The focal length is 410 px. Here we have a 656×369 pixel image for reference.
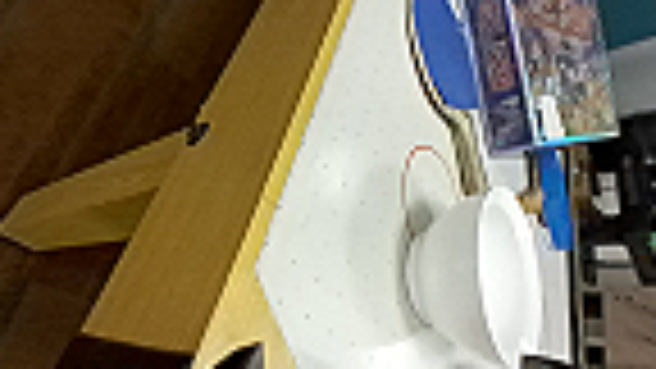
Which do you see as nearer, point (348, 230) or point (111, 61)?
point (348, 230)

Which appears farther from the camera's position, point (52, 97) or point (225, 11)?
point (225, 11)

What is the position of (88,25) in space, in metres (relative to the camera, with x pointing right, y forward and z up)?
(-0.567, 0.975, 0.379)

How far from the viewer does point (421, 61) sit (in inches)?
17.92

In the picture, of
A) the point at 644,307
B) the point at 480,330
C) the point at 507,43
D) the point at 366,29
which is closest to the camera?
the point at 480,330

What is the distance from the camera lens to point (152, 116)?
3.471ft

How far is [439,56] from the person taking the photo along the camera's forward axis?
1.634ft

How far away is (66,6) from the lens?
0.942m

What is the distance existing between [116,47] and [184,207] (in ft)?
3.030

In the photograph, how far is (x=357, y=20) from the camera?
1.273 feet

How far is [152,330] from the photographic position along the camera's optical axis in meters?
0.213

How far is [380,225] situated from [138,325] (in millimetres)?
202

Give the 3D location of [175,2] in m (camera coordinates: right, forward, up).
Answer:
(-0.434, 1.173, 0.519)

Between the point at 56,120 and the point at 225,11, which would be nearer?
the point at 56,120

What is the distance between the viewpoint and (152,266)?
25.3cm

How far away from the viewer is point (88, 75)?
3.134ft

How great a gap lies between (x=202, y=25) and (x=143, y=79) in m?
0.290

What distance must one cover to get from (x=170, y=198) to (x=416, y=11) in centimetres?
34.7

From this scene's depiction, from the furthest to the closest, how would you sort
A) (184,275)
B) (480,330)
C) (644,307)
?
(644,307)
(480,330)
(184,275)

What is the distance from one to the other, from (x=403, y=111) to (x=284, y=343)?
0.906 feet

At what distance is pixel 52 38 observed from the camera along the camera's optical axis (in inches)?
35.76

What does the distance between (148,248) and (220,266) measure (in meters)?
0.087

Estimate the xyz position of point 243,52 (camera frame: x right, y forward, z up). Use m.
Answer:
(-0.081, 0.397, 0.127)
